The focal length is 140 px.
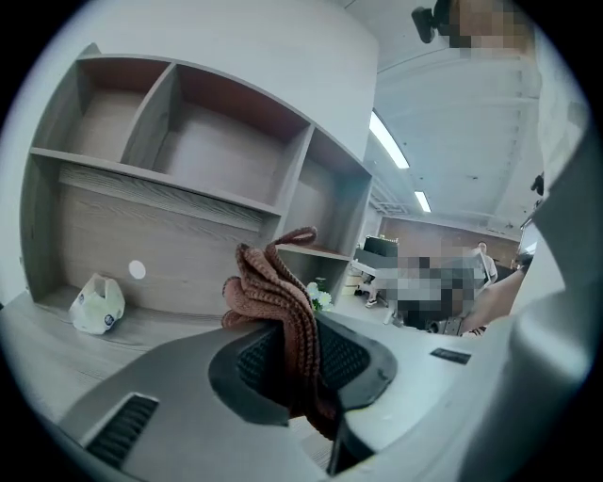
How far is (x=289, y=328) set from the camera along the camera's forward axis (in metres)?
0.087

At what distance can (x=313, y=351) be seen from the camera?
8.5 centimetres

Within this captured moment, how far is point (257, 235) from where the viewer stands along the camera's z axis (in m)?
0.380

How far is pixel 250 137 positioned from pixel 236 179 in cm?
12.2

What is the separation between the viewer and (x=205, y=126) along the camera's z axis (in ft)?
0.837

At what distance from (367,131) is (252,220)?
26.75 inches

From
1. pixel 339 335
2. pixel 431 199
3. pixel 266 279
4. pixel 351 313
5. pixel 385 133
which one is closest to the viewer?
pixel 339 335

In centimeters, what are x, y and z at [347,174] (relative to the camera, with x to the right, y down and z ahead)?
(15.5, -22.8, 45.0)

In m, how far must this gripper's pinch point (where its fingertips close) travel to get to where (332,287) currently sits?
0.379

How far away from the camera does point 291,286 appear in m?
0.092

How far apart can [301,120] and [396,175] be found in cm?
347.0

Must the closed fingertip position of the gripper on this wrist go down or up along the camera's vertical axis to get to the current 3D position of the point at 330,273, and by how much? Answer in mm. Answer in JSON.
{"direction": "down", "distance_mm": 60}

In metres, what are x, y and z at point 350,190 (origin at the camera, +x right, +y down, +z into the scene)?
(0.171, -0.179, 0.476)

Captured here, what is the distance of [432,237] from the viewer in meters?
3.262

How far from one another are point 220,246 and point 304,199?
0.292 meters

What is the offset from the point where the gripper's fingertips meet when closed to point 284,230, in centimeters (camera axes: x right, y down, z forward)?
(-6.4, -8.7, 32.9)

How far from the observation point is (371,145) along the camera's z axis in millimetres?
2117

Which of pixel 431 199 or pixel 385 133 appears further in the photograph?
pixel 431 199

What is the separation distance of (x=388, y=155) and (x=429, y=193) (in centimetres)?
172.6

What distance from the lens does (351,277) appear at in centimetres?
284.9

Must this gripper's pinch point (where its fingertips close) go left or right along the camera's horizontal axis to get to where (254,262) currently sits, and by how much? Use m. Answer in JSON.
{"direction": "left", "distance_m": 0.040}

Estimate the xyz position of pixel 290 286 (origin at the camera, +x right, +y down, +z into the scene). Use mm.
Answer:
(-7, 30, 91)

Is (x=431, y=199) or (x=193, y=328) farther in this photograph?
(x=431, y=199)

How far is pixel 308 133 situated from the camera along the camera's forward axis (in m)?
0.265

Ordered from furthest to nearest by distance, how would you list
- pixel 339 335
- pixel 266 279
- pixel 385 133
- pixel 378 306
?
pixel 378 306
pixel 385 133
pixel 266 279
pixel 339 335

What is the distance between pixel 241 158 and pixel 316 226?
315 mm

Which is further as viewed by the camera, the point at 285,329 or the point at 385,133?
the point at 385,133
